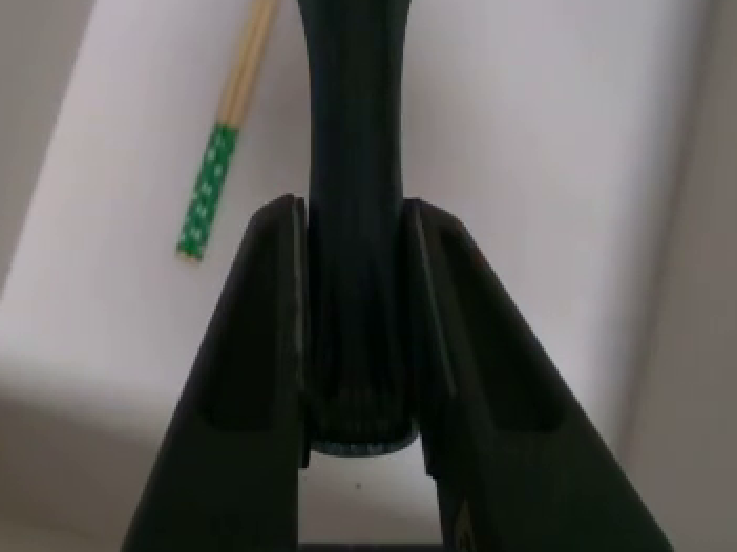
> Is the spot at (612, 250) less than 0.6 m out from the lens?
Yes.
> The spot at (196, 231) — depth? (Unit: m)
About 0.342 m.
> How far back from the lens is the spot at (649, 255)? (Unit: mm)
About 360 mm.
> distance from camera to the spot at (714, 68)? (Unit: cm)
About 35.4 cm.
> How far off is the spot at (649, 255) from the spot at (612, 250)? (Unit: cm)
About 1.9 cm.
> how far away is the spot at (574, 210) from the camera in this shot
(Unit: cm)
About 35.8 cm.
